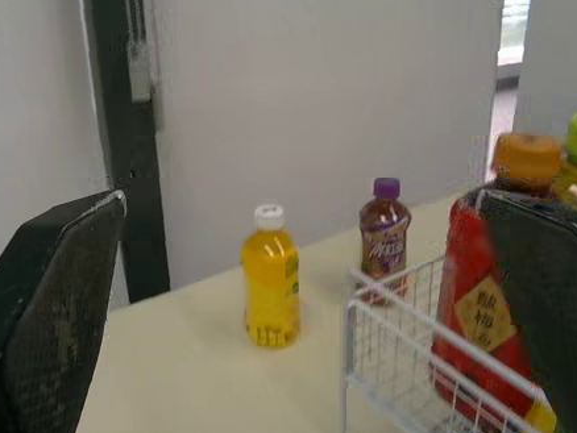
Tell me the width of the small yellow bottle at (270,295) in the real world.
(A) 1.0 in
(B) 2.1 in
(B) 2.1 in
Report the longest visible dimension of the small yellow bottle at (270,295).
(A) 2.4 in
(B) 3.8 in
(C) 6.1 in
(C) 6.1 in
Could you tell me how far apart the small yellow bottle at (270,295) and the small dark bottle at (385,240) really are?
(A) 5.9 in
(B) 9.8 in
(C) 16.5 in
(A) 5.9 in
